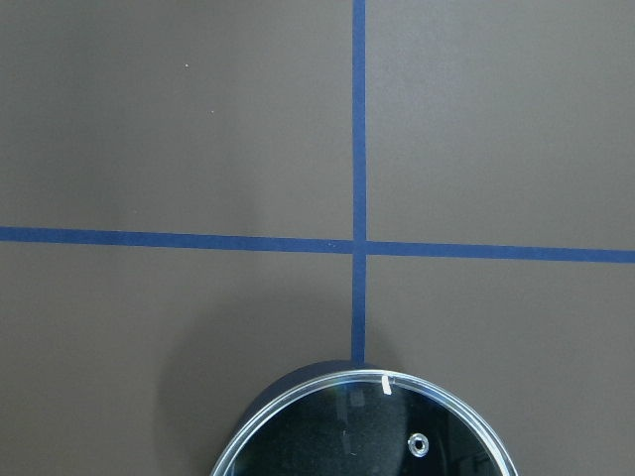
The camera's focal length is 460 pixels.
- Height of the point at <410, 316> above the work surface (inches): 0
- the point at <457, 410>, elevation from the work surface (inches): 3
